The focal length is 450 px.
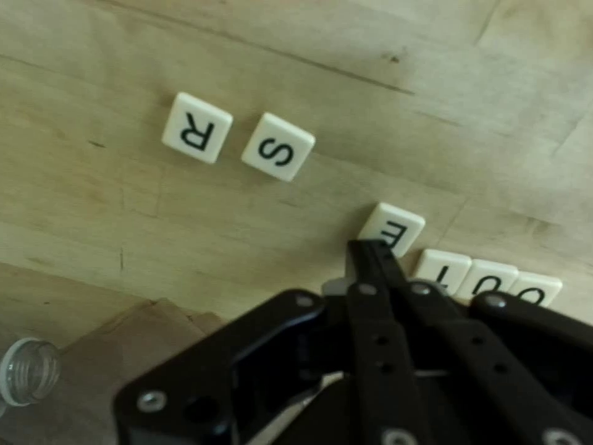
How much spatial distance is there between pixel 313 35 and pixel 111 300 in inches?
5.70

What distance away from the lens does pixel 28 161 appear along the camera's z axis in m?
0.160

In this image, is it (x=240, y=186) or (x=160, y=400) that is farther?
(x=240, y=186)

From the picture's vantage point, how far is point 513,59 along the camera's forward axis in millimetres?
132

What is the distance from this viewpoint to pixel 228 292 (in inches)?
7.72

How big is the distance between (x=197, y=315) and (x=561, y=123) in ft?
0.523

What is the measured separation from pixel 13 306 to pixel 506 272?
0.216 meters

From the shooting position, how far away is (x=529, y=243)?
0.172m

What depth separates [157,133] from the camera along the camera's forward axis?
0.496 ft

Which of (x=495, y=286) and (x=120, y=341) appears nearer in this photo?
(x=495, y=286)

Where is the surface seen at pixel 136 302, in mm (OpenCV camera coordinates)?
(-72, 36, 203)

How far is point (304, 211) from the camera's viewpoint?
16.8cm

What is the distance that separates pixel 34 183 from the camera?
0.166m

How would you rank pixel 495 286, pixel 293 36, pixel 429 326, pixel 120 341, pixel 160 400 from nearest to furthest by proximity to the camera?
pixel 160 400
pixel 429 326
pixel 293 36
pixel 495 286
pixel 120 341

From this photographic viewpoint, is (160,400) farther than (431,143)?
No

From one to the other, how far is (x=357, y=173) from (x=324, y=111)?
0.084ft

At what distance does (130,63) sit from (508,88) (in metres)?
0.114

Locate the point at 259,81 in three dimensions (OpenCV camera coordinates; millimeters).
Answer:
(-11, -43, 139)

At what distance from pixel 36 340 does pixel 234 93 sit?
0.477 ft

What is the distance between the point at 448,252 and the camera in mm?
177

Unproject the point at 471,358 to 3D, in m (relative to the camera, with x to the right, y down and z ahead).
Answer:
(0.035, 0.027, 0.092)

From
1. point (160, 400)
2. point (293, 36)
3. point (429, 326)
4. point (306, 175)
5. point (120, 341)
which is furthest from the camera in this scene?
point (120, 341)

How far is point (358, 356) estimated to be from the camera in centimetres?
9.2
